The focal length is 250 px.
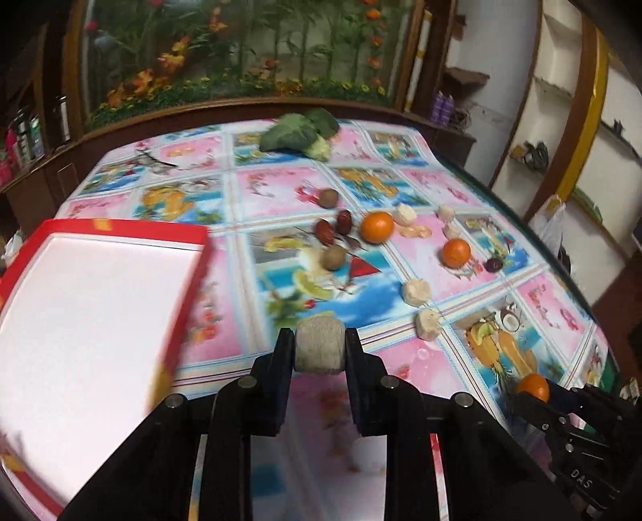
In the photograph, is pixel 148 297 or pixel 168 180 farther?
pixel 168 180

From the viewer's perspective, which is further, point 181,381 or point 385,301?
point 385,301

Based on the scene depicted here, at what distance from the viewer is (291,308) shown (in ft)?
0.58

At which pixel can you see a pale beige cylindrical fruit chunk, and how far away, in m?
(319, 354), 0.107 m

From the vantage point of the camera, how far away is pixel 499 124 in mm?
1008

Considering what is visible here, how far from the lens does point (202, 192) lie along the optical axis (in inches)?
10.68

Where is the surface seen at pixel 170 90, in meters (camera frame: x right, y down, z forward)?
(-0.673, -0.824, 0.747)

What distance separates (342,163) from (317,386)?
34.5 centimetres

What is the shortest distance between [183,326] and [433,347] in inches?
7.02

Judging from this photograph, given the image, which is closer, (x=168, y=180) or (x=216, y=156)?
(x=168, y=180)

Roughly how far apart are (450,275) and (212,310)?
0.720 feet

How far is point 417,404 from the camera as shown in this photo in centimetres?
6.2

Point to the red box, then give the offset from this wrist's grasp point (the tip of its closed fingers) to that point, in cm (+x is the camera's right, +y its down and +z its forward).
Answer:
(120,230), offset (-18.9, -7.4, 4.8)

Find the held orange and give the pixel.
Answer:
(532, 386)

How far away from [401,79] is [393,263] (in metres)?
1.37

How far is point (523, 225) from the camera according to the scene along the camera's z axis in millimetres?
348

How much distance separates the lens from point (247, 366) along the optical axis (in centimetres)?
14.3

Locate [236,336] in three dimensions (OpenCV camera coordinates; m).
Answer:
(-0.055, 0.044, 0.156)

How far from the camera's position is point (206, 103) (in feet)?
2.73

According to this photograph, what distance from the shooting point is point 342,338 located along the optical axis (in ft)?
0.36
